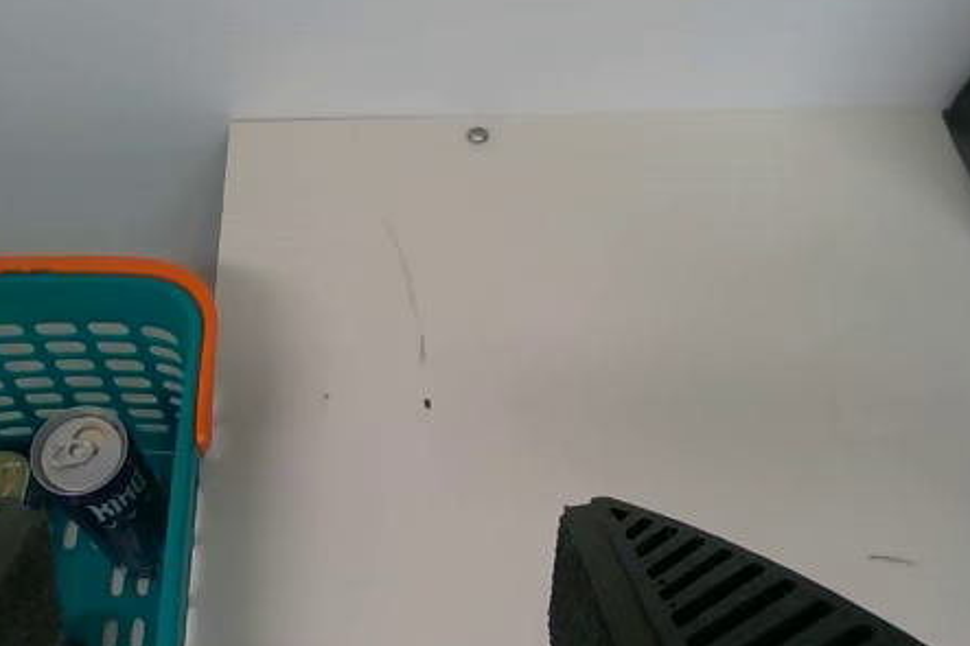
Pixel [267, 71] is 41 millimeters above the tabletop.
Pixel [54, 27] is 78 millimeters above the tabletop.
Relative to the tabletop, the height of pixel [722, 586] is 340 millimeters.
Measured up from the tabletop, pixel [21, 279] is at 35 millimeters.
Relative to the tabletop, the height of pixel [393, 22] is 73 millimeters.
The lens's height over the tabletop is 435 millimeters.
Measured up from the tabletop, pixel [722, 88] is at 19 millimeters.
